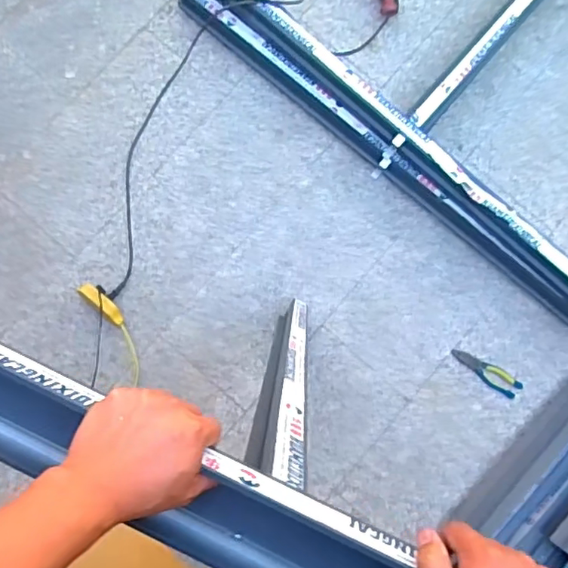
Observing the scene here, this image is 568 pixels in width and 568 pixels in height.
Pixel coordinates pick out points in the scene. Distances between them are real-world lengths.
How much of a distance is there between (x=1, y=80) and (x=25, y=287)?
0.579 meters

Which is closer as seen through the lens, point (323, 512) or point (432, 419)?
point (323, 512)

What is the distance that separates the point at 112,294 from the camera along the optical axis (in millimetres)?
1393

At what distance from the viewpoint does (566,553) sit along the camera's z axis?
1366 mm

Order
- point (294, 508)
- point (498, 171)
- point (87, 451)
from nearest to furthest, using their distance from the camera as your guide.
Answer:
point (87, 451), point (294, 508), point (498, 171)

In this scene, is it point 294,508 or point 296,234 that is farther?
point 296,234

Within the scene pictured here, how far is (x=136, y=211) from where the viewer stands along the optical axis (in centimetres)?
143.5

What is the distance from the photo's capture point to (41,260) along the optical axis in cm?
138.9

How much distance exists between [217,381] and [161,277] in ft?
1.001

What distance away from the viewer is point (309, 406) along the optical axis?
1.405 metres

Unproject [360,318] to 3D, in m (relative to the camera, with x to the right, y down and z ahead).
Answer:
(0.193, 0.092, 1.470)

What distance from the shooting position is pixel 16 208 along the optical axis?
1.409 metres

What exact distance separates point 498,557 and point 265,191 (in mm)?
1155

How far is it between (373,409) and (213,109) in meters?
0.897

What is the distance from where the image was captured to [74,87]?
148.3 cm

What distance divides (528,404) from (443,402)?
23.3cm

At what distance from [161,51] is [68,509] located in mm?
1412

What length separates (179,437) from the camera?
0.446 metres

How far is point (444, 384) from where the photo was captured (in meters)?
1.479

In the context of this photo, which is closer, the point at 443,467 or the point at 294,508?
the point at 294,508

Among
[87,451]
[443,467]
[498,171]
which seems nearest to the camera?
[87,451]

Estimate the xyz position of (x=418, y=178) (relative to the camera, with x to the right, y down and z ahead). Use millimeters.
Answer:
(333, -264, 1466)

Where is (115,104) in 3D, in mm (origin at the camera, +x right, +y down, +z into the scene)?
(-455, -483, 1486)
